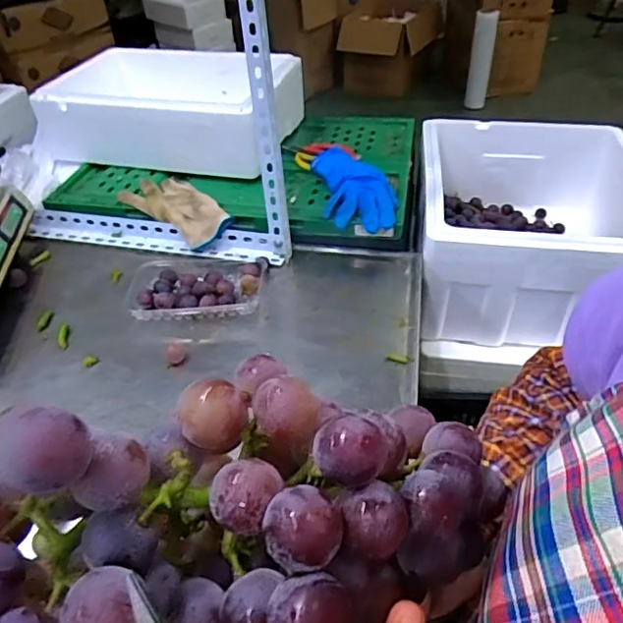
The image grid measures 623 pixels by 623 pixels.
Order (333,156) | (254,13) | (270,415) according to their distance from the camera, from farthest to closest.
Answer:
(333,156) → (254,13) → (270,415)

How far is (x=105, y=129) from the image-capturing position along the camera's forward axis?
90.6cm

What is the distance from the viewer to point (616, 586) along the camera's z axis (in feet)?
0.589

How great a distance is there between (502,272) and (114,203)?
1.978 feet

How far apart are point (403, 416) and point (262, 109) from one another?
1.829 feet

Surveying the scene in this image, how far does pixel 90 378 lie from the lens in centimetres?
66.3

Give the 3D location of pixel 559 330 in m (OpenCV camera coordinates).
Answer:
(0.386, 0.030, 0.858)

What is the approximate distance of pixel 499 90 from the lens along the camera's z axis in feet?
8.316

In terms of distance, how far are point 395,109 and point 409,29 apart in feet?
1.127

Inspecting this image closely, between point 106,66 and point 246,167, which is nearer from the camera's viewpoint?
point 246,167

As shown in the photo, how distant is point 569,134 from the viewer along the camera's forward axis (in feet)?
3.289

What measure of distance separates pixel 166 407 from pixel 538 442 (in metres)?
0.424

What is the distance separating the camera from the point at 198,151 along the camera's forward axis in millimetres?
894

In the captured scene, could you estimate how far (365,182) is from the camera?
825 millimetres

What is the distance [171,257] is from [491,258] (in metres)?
0.464

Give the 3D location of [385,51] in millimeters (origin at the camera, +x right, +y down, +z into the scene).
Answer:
(345, -1210, 2568)

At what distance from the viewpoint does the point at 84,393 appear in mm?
643

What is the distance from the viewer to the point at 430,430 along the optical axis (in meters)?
0.252

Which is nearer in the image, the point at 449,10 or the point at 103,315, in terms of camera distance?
the point at 103,315

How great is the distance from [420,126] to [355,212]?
381 millimetres

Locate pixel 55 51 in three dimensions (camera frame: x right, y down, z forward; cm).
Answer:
(-115.1, -116.9, 248.1)

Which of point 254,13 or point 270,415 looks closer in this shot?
point 270,415

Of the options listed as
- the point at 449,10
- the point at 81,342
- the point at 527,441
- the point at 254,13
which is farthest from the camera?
the point at 449,10
